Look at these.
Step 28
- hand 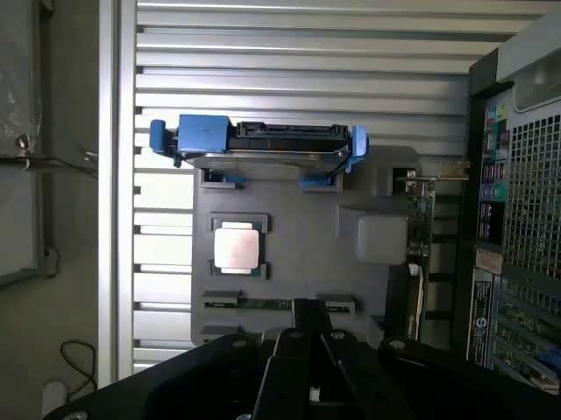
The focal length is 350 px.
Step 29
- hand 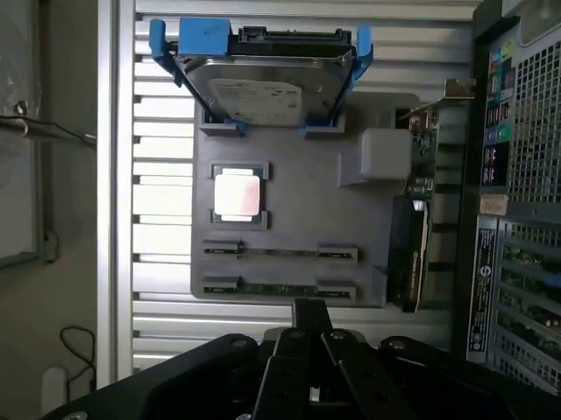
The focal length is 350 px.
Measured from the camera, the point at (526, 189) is 257 millimeters away.
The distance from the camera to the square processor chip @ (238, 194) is 321 millimeters.
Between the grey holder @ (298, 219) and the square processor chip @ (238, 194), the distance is 62 millimeters.
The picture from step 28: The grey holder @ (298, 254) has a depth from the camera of 338 millimeters.
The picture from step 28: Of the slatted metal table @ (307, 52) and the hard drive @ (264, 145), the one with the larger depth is the slatted metal table.
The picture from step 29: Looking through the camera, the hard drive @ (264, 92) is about 229 millimeters away.
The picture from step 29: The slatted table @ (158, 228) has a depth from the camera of 349 millimeters.
